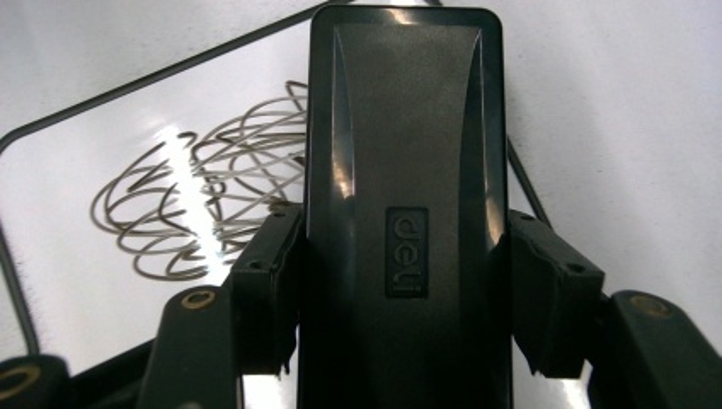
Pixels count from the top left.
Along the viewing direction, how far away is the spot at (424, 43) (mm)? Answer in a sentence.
From the viewpoint of this photo, the spot at (424, 43) is 81 mm away.
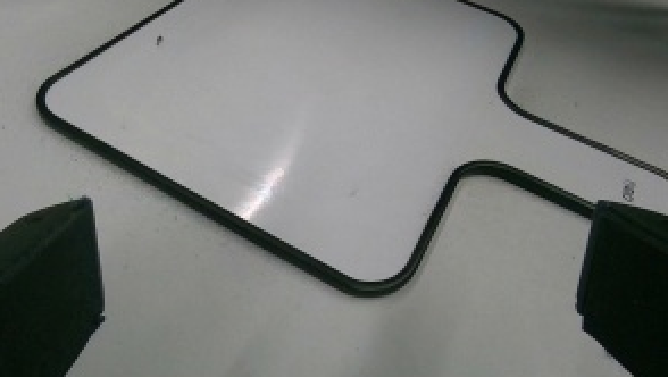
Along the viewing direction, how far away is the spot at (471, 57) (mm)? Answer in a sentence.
From the viewpoint of this photo, the spot at (471, 57) is 249 mm away.
